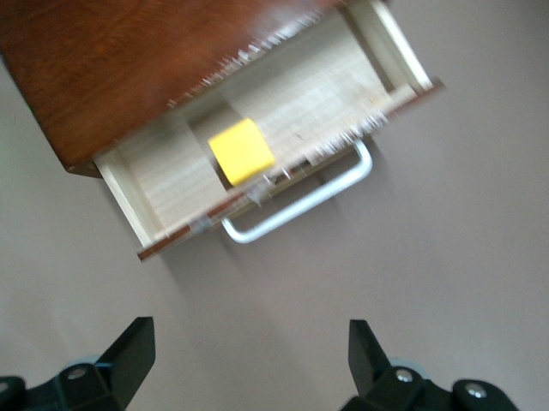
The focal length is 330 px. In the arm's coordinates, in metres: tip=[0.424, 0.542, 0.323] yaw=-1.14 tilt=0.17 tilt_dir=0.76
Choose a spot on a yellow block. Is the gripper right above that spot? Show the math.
Yellow block: at (241, 150)
Going straight down, the gripper lands at: (280, 256)
Error right in the picture ≈ -0.030 m
Error up in the picture ≈ 0.123 m
Picture right, in the arm's axes = (cos(yaw), sin(yaw)) = (cos(-1.14), sin(-1.14)) = (0.418, -0.909)
Picture up, in the arm's axes = (-sin(yaw), cos(yaw)) = (0.909, 0.418)
Move = error right * picture right + error up * picture up = -0.030 * (0.418, -0.909) + 0.123 * (0.909, 0.418) = (0.099, 0.079) m
Target = tip + move = (0.424, 0.542) + (0.099, 0.079) = (0.523, 0.621) m
Distance to move = sqrt(0.099^2 + 0.079^2) = 0.127 m
Lined up (within 0.02 m)? 0.127 >= 0.02, so no
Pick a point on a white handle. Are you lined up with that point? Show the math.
White handle: at (361, 170)
Going straight down, the gripper lands at: (280, 256)
Error right in the picture ≈ 0.092 m
Error up in the picture ≈ 0.102 m
Picture right, in the arm's axes = (cos(yaw), sin(yaw)) = (cos(-1.14), sin(-1.14)) = (0.418, -0.909)
Picture up, in the arm's axes = (-sin(yaw), cos(yaw)) = (0.909, 0.418)
Move = error right * picture right + error up * picture up = 0.092 * (0.418, -0.909) + 0.102 * (0.909, 0.418) = (0.131, -0.041) m
Target = tip + move = (0.424, 0.542) + (0.131, -0.041) = (0.555, 0.501) m
Distance to move = sqrt(0.131^2 + (-0.041)^2) = 0.137 m
Lined up (within 0.02 m)? 0.137 >= 0.02, so no
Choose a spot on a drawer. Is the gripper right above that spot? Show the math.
Drawer: at (321, 85)
Going straight down, the gripper lands at: (280, 256)
Error right in the picture ≈ 0.055 m
Error up in the picture ≈ 0.204 m
Picture right, in the arm's axes = (cos(yaw), sin(yaw)) = (cos(-1.14), sin(-1.14)) = (0.418, -0.909)
Picture up, in the arm's axes = (-sin(yaw), cos(yaw)) = (0.909, 0.418)
Move = error right * picture right + error up * picture up = 0.055 * (0.418, -0.909) + 0.204 * (0.909, 0.418) = (0.208, 0.035) m
Target = tip + move = (0.424, 0.542) + (0.208, 0.035) = (0.632, 0.577) m
Distance to move = sqrt(0.208^2 + 0.035^2) = 0.211 m
Lined up (within 0.02 m)? 0.211 >= 0.02, so no
